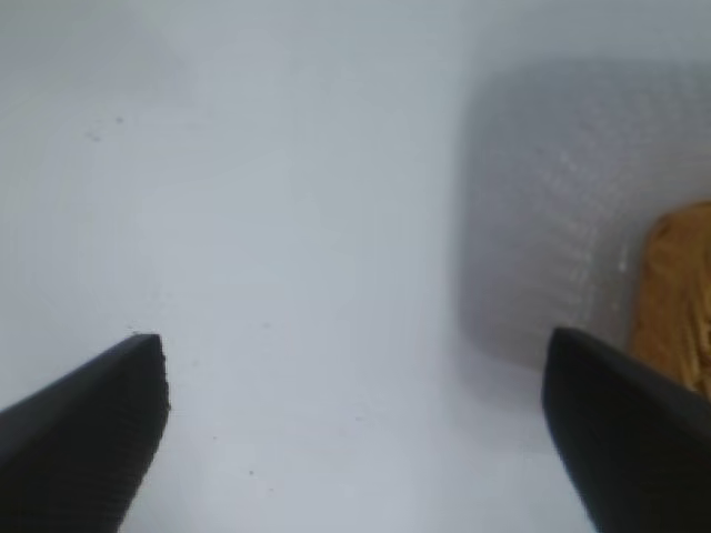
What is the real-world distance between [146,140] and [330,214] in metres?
0.082

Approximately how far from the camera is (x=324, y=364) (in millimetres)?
272

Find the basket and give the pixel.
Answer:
(678, 300)

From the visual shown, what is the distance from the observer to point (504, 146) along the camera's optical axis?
0.251m

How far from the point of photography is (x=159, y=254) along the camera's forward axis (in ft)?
0.826

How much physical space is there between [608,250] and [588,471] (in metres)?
0.187

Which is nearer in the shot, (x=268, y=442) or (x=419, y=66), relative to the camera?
(x=419, y=66)

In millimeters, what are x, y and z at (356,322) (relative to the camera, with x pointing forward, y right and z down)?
(268, -3, 33)

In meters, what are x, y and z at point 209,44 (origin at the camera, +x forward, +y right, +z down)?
(0.231, -0.061, -0.083)

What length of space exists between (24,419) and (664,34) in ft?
0.871

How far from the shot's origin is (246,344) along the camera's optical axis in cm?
26.6

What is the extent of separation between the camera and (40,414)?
0.278ft

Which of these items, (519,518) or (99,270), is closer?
(99,270)

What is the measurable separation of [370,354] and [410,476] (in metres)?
0.071

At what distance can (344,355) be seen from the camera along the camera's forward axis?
0.272 m

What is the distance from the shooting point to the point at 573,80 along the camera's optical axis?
0.247m

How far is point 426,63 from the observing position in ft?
0.787
